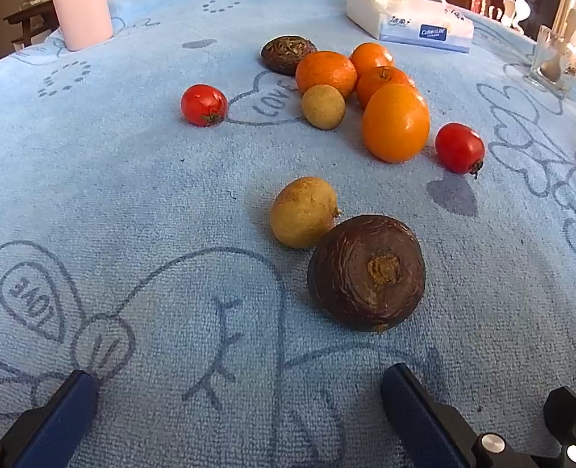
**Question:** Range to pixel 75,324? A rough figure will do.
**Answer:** About 11 centimeters.

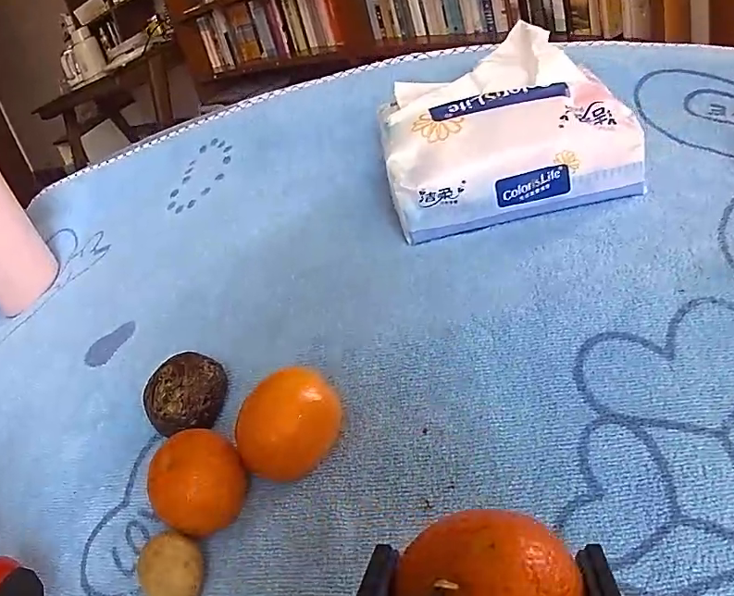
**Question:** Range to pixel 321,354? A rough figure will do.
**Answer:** About 24 centimeters.

